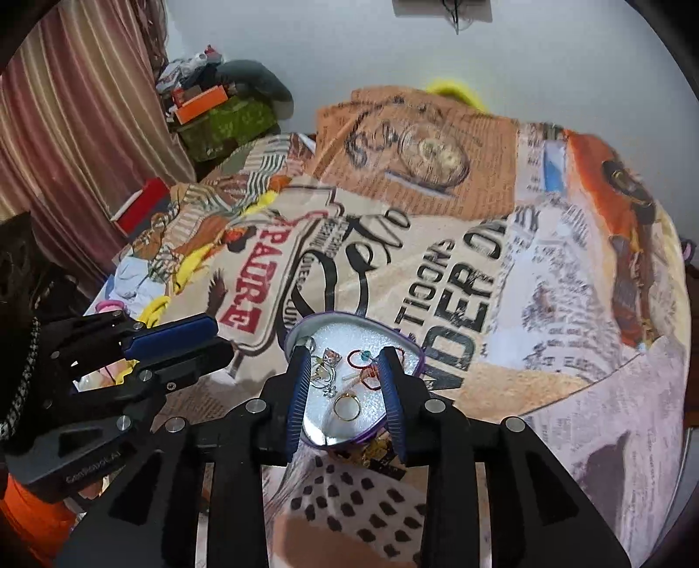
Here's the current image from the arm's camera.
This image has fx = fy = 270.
pixel (x=403, y=140) depth from viewpoint (cm):
40.3
more distant of pixel (x=393, y=361) / pixel (x=437, y=306):
pixel (x=437, y=306)
camera depth of pixel (x=425, y=170) (cm):
39.7
closest between pixel (x=403, y=452) and pixel (x=509, y=342):
pixel (x=403, y=452)
pixel (x=497, y=353) distance to camera (cm):
17.8
direct distance pixel (x=509, y=342)–pixel (x=403, y=452) (cm):
16.0
